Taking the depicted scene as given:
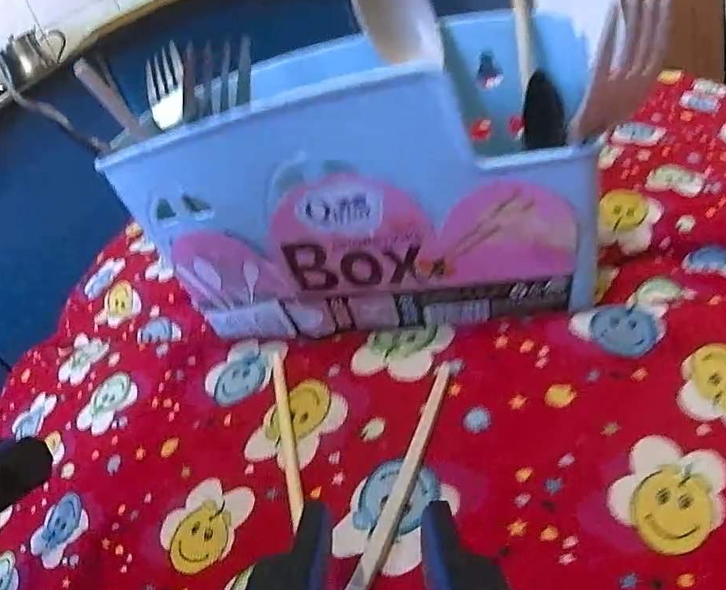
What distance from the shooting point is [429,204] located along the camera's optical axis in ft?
0.53

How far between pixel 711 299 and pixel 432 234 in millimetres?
117

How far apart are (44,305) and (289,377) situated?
2.062 feet

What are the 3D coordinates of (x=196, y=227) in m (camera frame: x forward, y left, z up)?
(0.188, 0.066, 0.029)

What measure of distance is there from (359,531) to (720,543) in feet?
0.36

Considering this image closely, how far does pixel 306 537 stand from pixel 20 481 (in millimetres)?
114

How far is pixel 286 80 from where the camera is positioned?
0.20 m

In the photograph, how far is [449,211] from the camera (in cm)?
16.2

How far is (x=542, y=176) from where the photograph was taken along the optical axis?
149 millimetres

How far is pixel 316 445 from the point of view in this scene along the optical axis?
168 millimetres

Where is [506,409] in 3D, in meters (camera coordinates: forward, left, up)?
(0.156, -0.048, -0.037)

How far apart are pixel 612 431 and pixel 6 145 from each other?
29.40 inches

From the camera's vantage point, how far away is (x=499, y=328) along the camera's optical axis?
18.7 cm

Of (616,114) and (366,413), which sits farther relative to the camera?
(366,413)

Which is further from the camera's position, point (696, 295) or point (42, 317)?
point (42, 317)

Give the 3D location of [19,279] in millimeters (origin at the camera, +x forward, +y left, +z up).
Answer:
(592, 506, 49)

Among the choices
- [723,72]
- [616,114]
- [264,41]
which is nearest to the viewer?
[616,114]

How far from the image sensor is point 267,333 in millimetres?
228

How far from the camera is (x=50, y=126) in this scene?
1.861 ft

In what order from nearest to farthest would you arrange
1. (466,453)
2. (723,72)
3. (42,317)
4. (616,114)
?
(616,114) → (466,453) → (42,317) → (723,72)

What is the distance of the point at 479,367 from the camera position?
0.569ft

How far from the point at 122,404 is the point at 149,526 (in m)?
0.08

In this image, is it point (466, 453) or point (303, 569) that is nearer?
point (303, 569)
